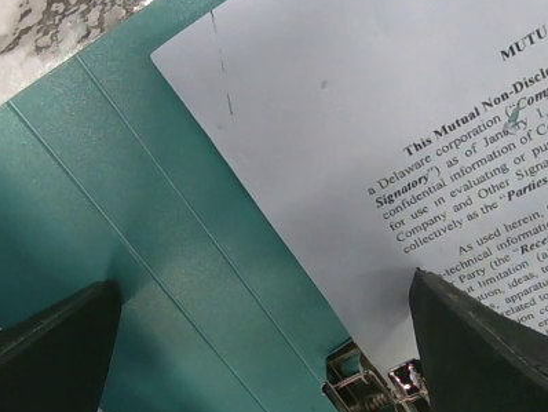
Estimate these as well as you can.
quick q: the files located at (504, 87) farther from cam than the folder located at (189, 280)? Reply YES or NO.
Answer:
NO
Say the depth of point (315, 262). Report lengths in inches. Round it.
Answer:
Around 6 in.
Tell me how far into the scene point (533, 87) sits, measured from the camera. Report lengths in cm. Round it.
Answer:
Depth: 12 cm.
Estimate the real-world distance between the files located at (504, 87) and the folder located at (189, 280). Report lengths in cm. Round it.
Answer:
9 cm
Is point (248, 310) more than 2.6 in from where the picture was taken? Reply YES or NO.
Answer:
YES
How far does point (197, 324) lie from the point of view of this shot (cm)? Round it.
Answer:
The depth is 16 cm.
